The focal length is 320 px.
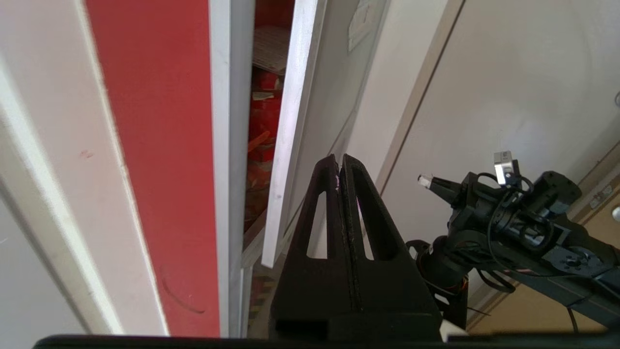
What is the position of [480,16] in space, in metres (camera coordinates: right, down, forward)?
(0.438, -0.407, 0.788)

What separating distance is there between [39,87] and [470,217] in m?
0.59

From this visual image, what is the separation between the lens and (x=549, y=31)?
2.468 feet

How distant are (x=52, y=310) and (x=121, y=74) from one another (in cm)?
37.4

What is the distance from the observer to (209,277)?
1.720 feet

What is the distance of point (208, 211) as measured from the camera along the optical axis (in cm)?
42.7

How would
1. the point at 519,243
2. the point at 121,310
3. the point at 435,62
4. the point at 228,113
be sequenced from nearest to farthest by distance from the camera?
the point at 228,113
the point at 519,243
the point at 121,310
the point at 435,62

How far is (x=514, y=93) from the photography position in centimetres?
84.9

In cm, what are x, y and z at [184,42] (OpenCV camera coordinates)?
(-11.4, -12.7, 29.7)

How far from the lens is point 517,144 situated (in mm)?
912

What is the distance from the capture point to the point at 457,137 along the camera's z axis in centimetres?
96.6

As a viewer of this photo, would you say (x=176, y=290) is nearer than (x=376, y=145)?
Yes

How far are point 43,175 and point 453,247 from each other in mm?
619

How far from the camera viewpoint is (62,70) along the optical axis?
340mm

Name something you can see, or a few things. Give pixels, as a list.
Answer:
- inspection card [271, 48]

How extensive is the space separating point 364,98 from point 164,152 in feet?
2.33

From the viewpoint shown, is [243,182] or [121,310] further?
[121,310]

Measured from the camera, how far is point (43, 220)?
41.2 centimetres
